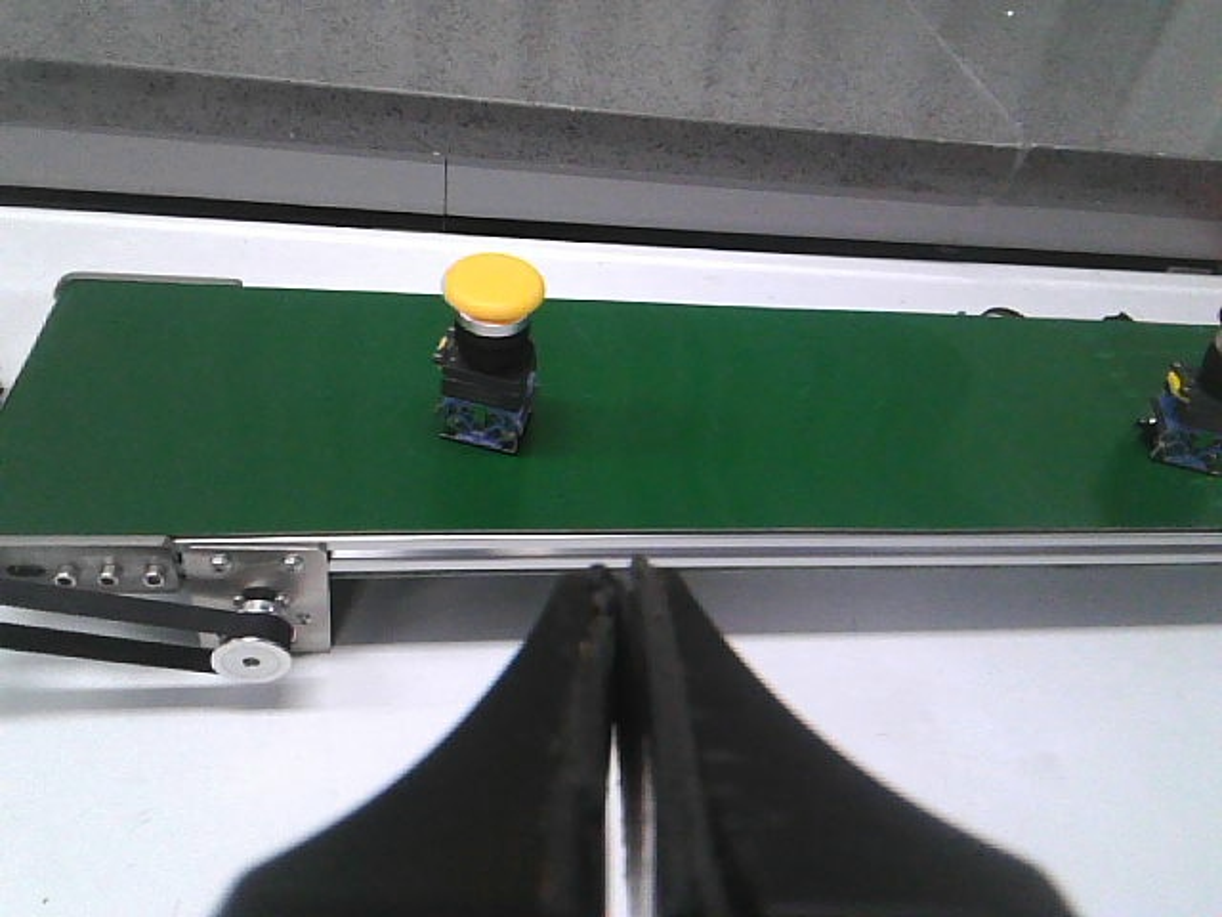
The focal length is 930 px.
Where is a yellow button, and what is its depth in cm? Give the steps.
Position in the image: (493, 287)
Edge pixels: (443, 288), (543, 288)
Size in pixels = 543 − 443 = 100 px
True size ≈ 3.6 cm
Distance = focal length × true size ÷ size in pixels = 930 × 3.6 ÷ 100 = 33.5 cm
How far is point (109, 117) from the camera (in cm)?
53.8
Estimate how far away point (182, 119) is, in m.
0.542
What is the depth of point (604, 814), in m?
0.084
